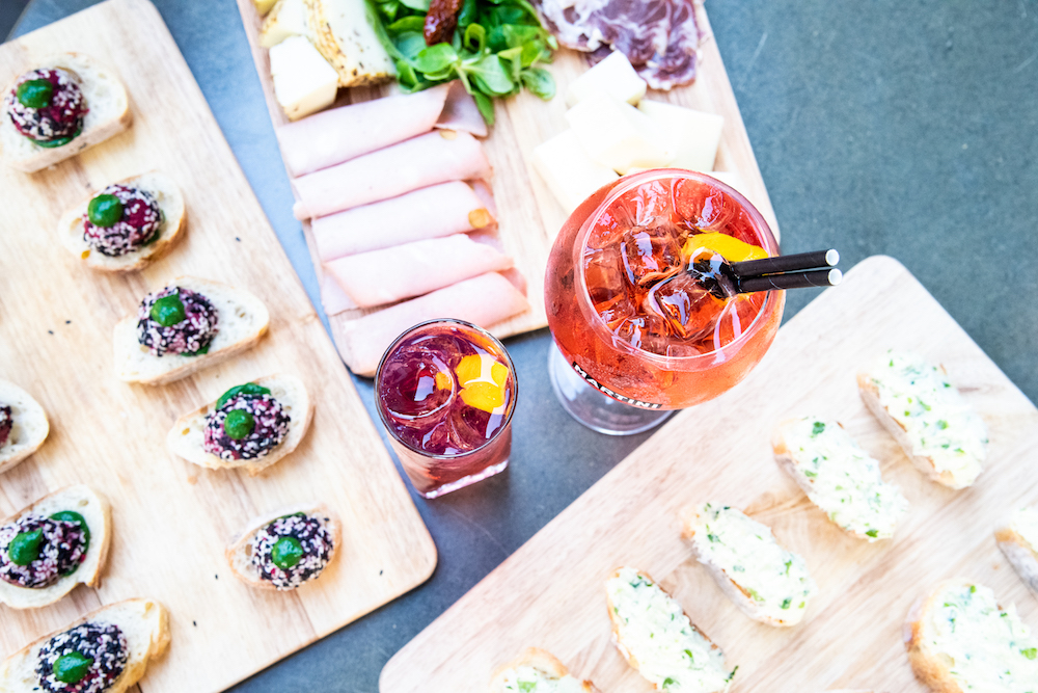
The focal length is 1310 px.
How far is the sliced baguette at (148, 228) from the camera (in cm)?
82.6
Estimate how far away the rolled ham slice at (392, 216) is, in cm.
84.8
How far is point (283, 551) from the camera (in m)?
0.807
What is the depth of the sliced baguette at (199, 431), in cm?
81.5
